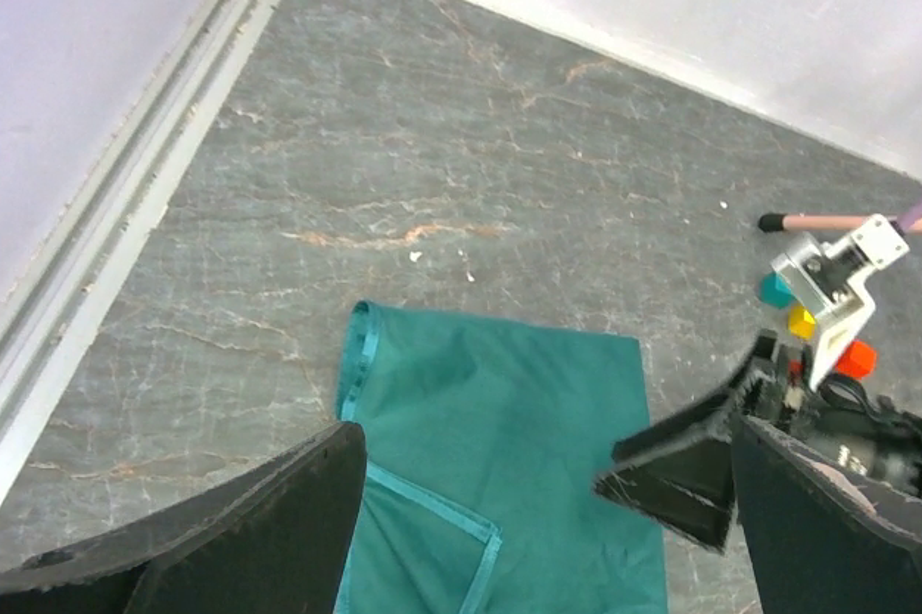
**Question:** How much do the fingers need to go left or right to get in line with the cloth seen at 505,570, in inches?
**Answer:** The TCP must translate sideways to align with the cloth seen at 505,570, by 1.2 inches left.

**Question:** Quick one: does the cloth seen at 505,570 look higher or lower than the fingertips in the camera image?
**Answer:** In the camera image, the cloth seen at 505,570 appears lower than the fingertips.

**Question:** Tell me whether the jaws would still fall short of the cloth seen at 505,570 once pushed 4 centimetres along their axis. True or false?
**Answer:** true

